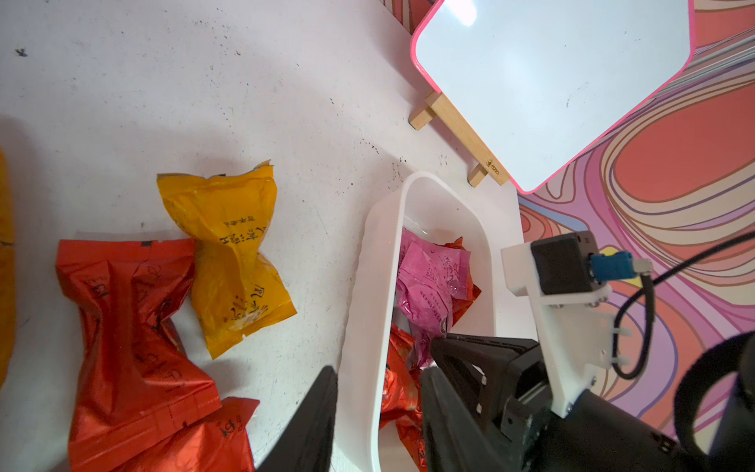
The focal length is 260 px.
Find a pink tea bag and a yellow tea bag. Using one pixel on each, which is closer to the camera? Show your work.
Pink tea bag: at (423, 294), depth ≈ 24.4 cm
Yellow tea bag: at (221, 209), depth ≈ 13.5 cm
Compare the depths: 13.5 < 24.4
Closer to the camera: yellow tea bag
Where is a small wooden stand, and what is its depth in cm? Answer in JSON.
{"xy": [439, 107], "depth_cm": 32.8}
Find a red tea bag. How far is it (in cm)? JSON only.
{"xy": [142, 394], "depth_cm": 12.0}
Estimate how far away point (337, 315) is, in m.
0.230
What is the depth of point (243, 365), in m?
0.174
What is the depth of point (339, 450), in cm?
20.7
